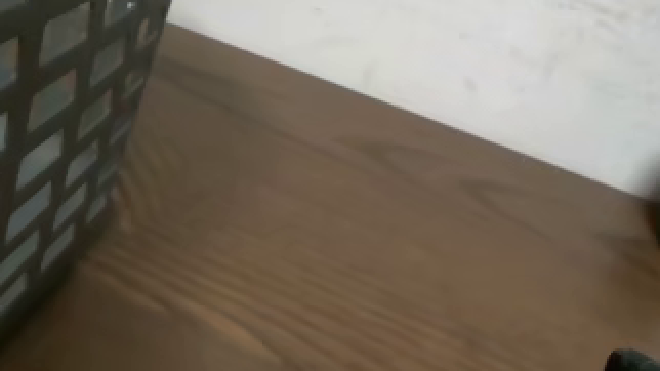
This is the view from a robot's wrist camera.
- distance from the spot at pixel (85, 97) to the spot at pixel (314, 185) (mm): 246
- the spot at pixel (314, 185) depth from viewpoint (mm): 466
- further back: the spot at pixel (85, 97) or the spot at pixel (300, 39): spot at pixel (300, 39)
- measured depth of the spot at pixel (160, 103) (mm): 492
- distance from camera to the spot at pixel (636, 308) (mm): 464
- the spot at pixel (474, 304) camera distance (mm): 413
- the spot at pixel (550, 314) z distance from camera (mm): 427
